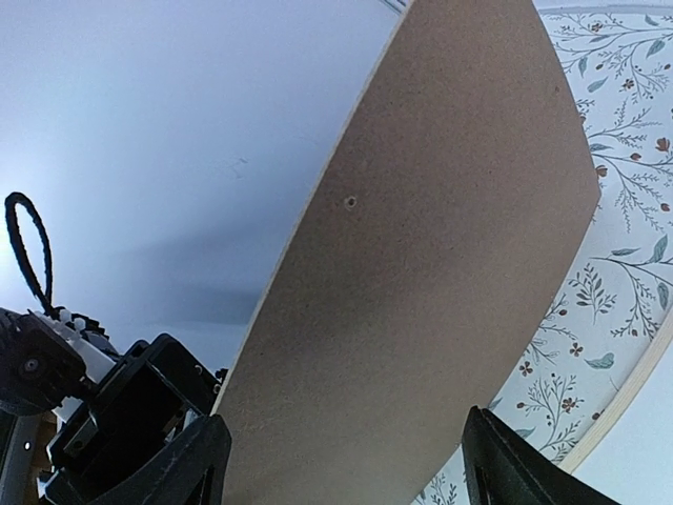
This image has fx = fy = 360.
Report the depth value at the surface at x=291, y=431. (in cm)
14.0 cm
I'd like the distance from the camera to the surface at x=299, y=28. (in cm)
57.6 cm
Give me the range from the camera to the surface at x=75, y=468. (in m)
0.142 m
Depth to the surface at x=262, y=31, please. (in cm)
55.2 cm
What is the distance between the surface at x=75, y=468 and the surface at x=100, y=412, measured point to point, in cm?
4.5 cm
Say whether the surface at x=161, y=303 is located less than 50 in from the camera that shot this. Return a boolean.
true
